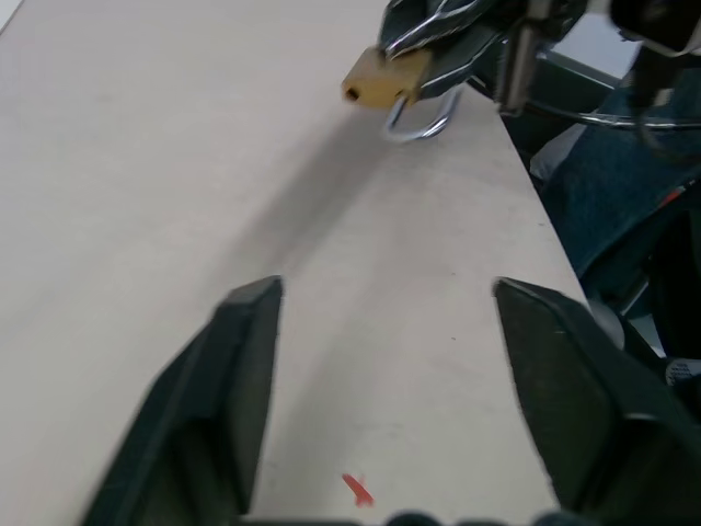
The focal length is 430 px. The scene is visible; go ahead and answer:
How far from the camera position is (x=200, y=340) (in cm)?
7.2

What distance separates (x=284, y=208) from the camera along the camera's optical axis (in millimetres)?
251

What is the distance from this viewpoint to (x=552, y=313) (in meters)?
0.077

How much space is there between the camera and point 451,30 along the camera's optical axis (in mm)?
137

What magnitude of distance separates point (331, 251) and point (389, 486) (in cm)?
12.0

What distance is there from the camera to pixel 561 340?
73 millimetres

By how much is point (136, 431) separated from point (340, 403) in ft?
0.445

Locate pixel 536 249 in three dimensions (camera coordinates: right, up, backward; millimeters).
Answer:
(124, 10, -288)

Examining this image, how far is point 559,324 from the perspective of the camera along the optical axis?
0.075 meters

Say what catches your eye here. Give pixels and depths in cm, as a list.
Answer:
- padlock (383, 79): 13.0 cm

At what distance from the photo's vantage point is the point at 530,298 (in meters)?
0.086

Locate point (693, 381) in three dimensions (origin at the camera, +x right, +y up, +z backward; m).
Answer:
(0.277, -0.095, -0.344)

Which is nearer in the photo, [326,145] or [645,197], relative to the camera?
[326,145]

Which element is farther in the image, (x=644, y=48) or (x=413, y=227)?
(x=413, y=227)

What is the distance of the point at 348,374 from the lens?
19.8 cm

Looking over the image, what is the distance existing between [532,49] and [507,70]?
1.3 centimetres

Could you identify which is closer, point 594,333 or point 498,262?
point 594,333
